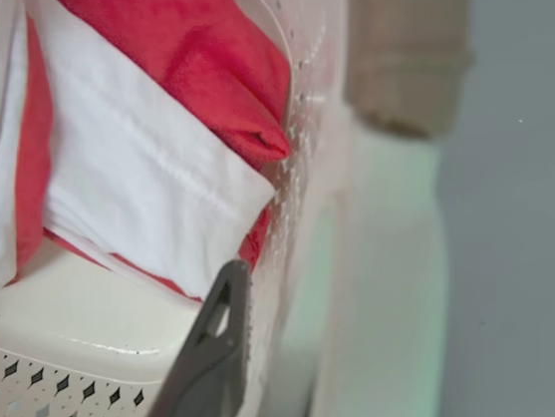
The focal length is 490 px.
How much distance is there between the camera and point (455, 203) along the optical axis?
45.6 centimetres

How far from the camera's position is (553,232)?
464mm

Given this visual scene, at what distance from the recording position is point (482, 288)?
47.1cm

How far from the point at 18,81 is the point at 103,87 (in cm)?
2.7

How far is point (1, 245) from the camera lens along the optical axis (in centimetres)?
18.5

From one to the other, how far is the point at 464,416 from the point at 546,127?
0.295 metres

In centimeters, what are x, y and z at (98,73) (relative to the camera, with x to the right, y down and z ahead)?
(-6.4, -4.8, 17.8)

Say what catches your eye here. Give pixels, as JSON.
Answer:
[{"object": "white loop handle", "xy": [373, 339]}]

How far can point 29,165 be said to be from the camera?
18.0 cm

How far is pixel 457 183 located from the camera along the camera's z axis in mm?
456

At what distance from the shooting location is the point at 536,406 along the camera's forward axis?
1.604 feet

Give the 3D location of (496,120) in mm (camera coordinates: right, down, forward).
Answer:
(197, -79, 451)

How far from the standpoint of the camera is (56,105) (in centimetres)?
18.0
